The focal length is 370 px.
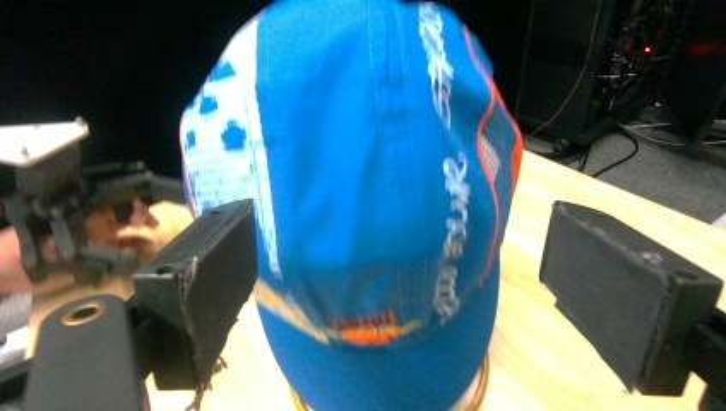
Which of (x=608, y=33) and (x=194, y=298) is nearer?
(x=194, y=298)

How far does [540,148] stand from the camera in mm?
1580

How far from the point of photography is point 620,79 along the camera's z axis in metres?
1.538

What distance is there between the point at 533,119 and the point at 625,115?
55.9 cm

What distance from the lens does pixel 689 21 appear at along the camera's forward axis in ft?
4.795

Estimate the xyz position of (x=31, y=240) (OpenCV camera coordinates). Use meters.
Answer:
(-0.256, 0.027, 0.286)

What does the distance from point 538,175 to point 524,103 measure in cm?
111.0

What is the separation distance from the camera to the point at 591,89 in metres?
1.335

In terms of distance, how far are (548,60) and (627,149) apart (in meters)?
0.610

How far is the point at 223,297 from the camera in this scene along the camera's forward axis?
78mm

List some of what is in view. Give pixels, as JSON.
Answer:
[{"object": "cap", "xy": [368, 197]}]

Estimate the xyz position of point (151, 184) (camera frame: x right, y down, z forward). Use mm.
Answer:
(-207, -21, 365)

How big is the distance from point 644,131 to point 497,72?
0.847 meters

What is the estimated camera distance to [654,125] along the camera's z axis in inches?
65.76

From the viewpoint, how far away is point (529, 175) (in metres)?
0.475

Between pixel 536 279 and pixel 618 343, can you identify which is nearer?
pixel 618 343

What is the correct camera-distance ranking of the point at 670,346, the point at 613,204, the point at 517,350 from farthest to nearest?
1. the point at 613,204
2. the point at 517,350
3. the point at 670,346

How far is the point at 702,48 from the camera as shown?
4.383 ft
